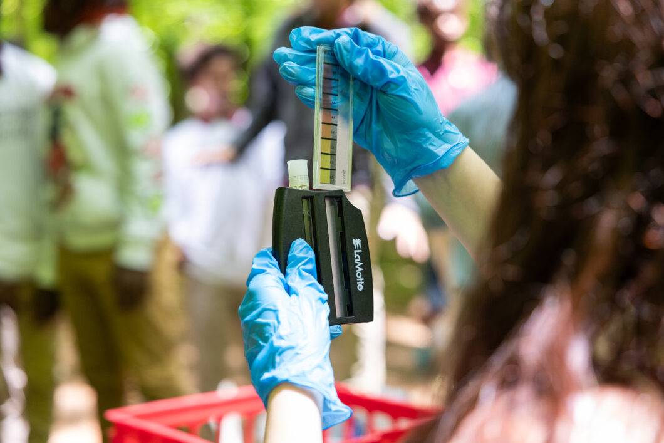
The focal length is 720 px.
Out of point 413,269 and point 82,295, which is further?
point 413,269

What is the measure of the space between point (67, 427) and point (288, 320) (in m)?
3.31

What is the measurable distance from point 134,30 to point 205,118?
1.51m

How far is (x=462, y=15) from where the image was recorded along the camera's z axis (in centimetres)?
341

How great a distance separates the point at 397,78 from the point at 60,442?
3.20 metres

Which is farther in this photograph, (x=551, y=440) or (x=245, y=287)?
(x=245, y=287)

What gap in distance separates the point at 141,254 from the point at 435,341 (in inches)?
73.1

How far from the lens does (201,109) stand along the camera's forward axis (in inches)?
164

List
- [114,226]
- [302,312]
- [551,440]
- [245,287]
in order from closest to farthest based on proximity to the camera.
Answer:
[551,440], [302,312], [114,226], [245,287]

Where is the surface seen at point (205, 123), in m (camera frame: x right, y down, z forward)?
(-0.73, -0.56, 4.15)

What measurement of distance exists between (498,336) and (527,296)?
62 mm

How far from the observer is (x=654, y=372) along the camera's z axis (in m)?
0.83

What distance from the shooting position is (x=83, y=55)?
259 centimetres

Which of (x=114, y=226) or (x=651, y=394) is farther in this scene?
(x=114, y=226)

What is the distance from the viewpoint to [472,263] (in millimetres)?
2035

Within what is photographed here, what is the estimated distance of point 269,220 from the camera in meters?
2.88

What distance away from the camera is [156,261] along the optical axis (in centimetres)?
285

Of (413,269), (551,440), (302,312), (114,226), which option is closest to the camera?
(551,440)

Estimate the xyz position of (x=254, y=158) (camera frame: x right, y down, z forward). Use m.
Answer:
(-0.37, -0.30, 3.42)

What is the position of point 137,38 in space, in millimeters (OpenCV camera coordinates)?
(-712, -670, 2631)

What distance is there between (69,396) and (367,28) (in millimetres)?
3309

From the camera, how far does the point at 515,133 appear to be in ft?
3.04

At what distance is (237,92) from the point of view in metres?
7.38
